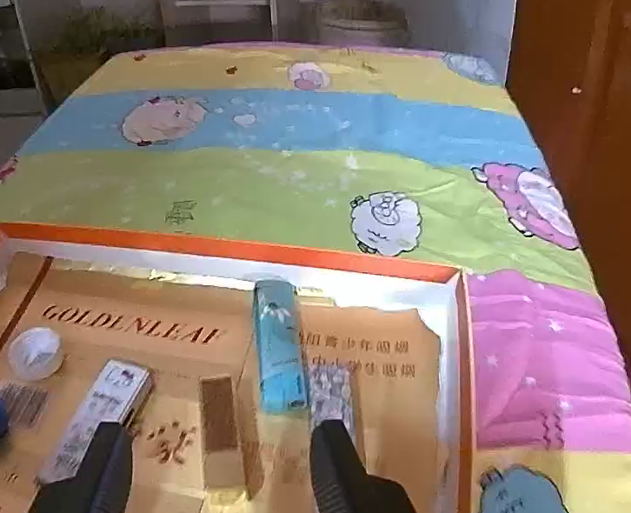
- If I'm looking through this camera, how far away is the point at (290, 143)? In inches, please. Roughly is fine.
- Roughly 18in from the viewpoint.
- Please estimate how far the point at (221, 129) lies from the point at (40, 249). In inches, please. Roughly is fine.
- I'd say 8in.
- how far apart the point at (279, 317) and the point at (137, 139)
In inches, please. Roughly is fine.
- Roughly 11in in a straight line.
- Which of the point at (279, 317) and the point at (182, 25) is at the greater distance from the camera?
- The point at (182, 25) is farther.
- Please verify whether the lens is less than 9.3in from the point at (255, 292).
- no
- Report the depth value at the point at (221, 129). In inches, please. Roughly is fine.
- Roughly 19in.
- Given the point at (137, 139) and the point at (40, 249), return the one closer to the camera.
- The point at (40, 249) is closest.
- I'd like to know the distance between the point at (182, 25) and the point at (255, 292). In inches, please. Roughly is fine.
- I'd say 57in.
